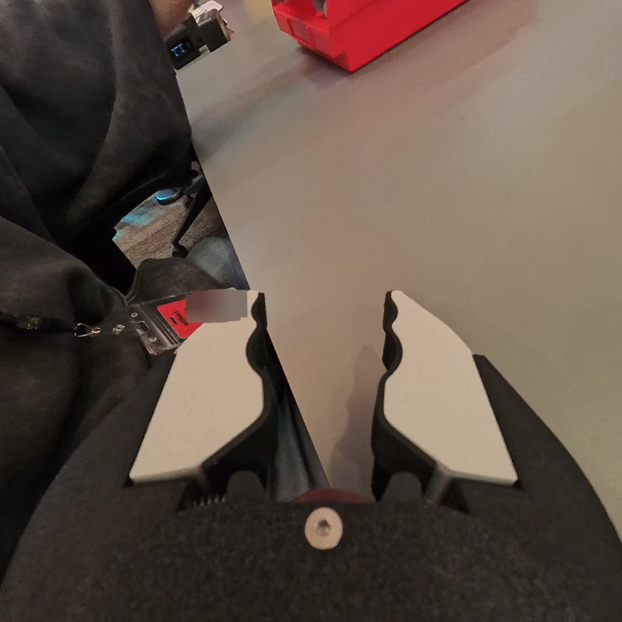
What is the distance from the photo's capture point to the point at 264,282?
250mm

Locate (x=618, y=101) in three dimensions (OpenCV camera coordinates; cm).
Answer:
(22.3, -15.2, 21.1)

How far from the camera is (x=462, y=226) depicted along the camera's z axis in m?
0.206

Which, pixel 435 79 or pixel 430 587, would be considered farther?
pixel 435 79

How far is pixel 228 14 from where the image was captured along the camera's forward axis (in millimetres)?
911

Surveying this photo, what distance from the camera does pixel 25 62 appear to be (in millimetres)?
309

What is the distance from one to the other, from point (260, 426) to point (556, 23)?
17.57 inches

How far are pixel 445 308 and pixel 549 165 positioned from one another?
0.434 feet

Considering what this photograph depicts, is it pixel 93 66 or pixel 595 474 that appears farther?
pixel 93 66

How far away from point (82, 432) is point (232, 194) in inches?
9.91

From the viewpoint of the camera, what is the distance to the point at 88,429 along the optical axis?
0.699ft

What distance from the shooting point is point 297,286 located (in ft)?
0.770

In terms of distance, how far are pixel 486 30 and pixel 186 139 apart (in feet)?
1.190

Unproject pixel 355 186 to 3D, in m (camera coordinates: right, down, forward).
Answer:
(0.041, -0.111, 0.270)

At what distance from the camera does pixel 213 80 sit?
0.559 metres

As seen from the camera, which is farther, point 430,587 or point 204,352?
point 204,352

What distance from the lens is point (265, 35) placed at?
589mm

